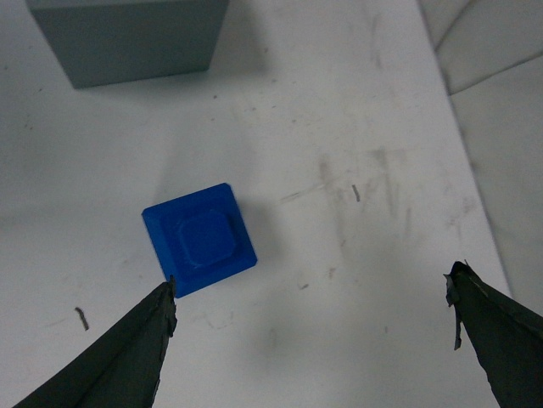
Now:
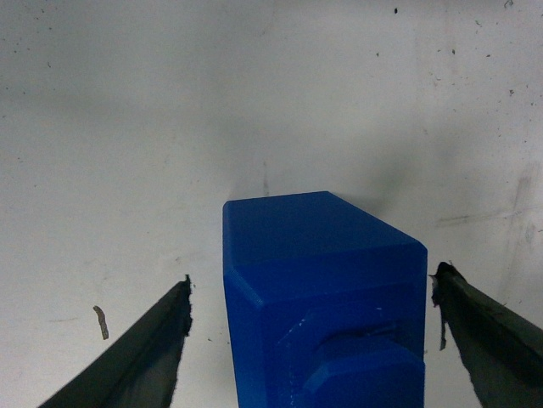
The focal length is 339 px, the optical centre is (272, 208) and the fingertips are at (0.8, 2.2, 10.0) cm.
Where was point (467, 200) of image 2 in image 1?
[293, 183]
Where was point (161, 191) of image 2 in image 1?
[106, 221]
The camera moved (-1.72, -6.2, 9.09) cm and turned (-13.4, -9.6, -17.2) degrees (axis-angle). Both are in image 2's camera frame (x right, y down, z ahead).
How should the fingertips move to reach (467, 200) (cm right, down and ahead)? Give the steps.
In image 1: (293, 183)
Lens distortion: small
With the camera's turn undone = (293, 183) rotated by (13.4, 9.6, 17.2) degrees = (372, 117)
Parallax in x = 372 - 467 = -95 px
Pixels from centre = 372 - 272 = 100 px
Depth = (focal length · move right - pixels from centre · move ahead) / parallax = (339 · (-1.72) - 100 · 9.09) / (-95) = (-583.08 - 909) / (-95) = -1492.08 / (-95) = 15.7 cm
Right of the camera = (x - centre x) · depth / focal length = (467 - 272) · 15.7 / 339 = 9.0 cm
Down from the camera = (y - centre y) · depth / focal length = (200 - 208) · 15.7 / 339 = -0.4 cm
From the fingertips = (right, down, depth) - fingertips = (9.0, -0.4, 15.7) - (0.8, 2.2, 10.0) = (8.2, -2.6, 5.7) cm
Between the fingers? no
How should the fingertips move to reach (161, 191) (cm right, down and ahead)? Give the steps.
In image 1: (106, 221)
Lens distortion: small
With the camera's turn undone = (106, 221) rotated by (13.4, 9.6, 17.2) degrees = (182, 103)
Parallax in y = 103 - 191 = -88 px
Pixels from centre = 103 - 208 = -105 px
Depth = (focal length · move down - pixels from centre · move ahead) / parallax = (339 · (-6.2) - (-105) · 9.09) / (-88) = (-2101.8 - (-954.45)) / (-88) = -1147.35 / (-88) = 13.0 cm
Right of the camera = (x - centre x) · depth / focal length = (161 - 272) · 13.0 / 339 = -4.3 cm
Down from the camera = (y - centre y) · depth / focal length = (191 - 208) · 13.0 / 339 = -0.7 cm
From the fingertips = (right, down, depth) - fingertips = (-4.3, -0.7, 13.0) - (0.8, 2.2, 10.0) = (-5.1, -2.9, 3.0) cm
Between the fingers? no
